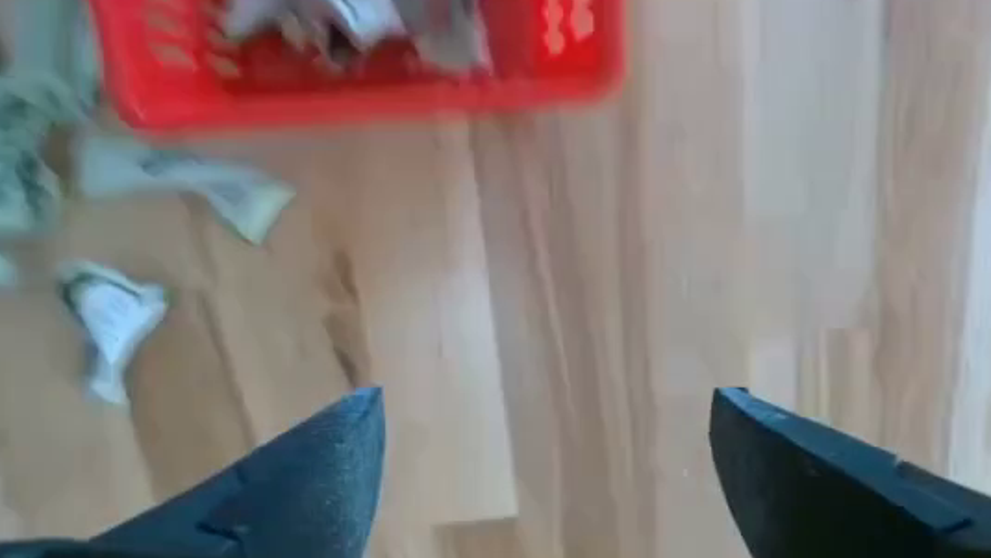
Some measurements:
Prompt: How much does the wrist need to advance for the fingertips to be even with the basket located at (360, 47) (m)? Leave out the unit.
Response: 0.093

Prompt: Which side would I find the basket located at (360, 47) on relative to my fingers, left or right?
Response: left

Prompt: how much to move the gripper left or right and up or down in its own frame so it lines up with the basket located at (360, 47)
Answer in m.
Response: 0.050 left, 0.065 up

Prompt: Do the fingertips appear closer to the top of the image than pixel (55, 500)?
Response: yes

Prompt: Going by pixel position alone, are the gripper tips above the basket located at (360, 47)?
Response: no

